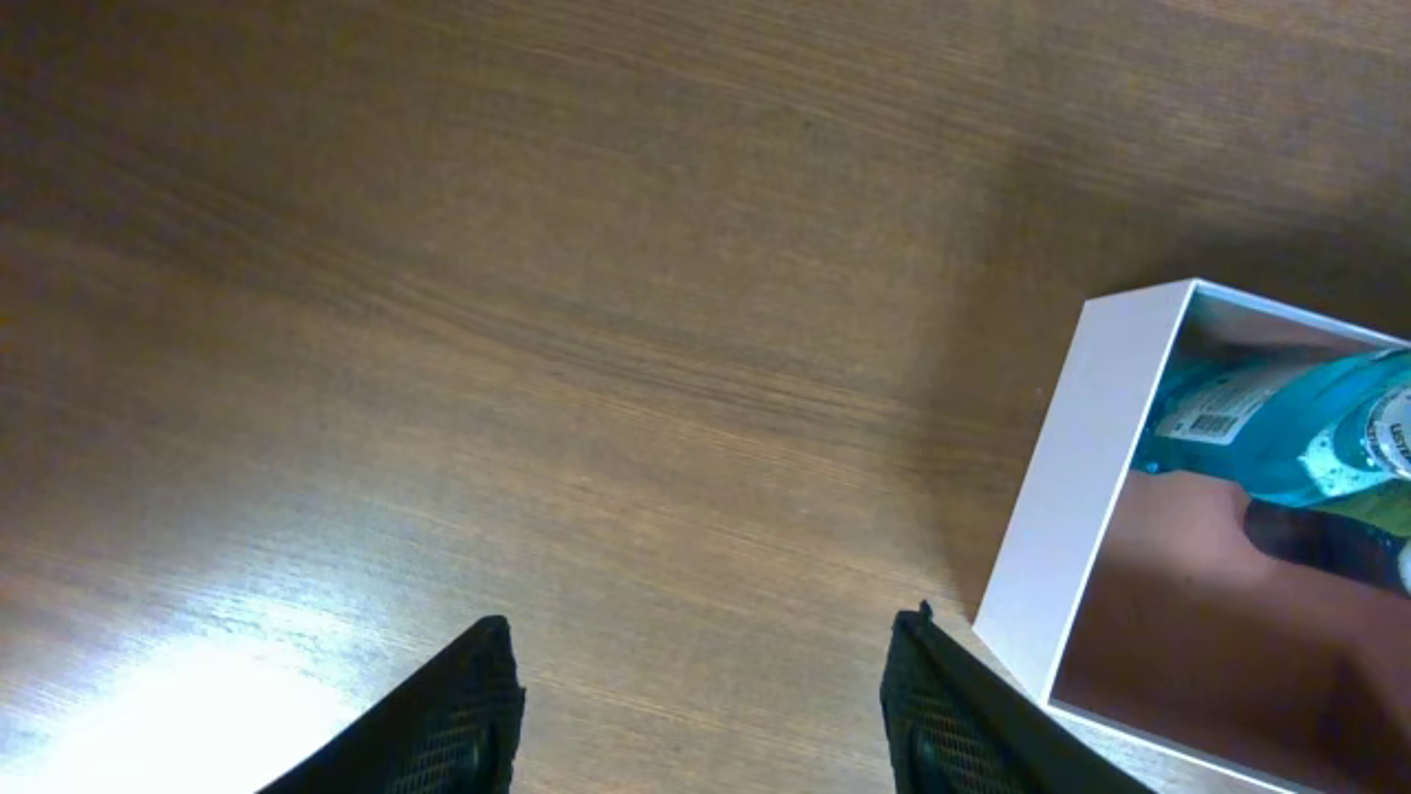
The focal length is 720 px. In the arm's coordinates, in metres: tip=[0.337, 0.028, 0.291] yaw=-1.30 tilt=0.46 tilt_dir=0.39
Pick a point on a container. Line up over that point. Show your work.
Container: pixel (1059, 508)
Where the gripper would land: (738, 457)
Offset right in the image ≈ 0.154 m
Offset up in the image ≈ -0.018 m
Image right, in the arm's axes = (cos(yaw), sin(yaw)) = (cos(-1.30), sin(-1.30)) = (0.267, -0.964)
Image up, in the arm's axes = (-sin(yaw), cos(yaw)) = (0.964, 0.267)
Move = offset right × image right + offset up × image up = 0.154 × (0.267, -0.964) + (-0.018) × (0.964, 0.267) = (0.024, -0.153) m
Goal = tip + move = (0.337, 0.028) + (0.024, -0.153) = (0.361, -0.125) m
Length of the move = √(0.024² + (-0.153)²) = 0.155 m
Lined up to begin with (within 0.02 m)? 0.155 ≥ 0.02, so no
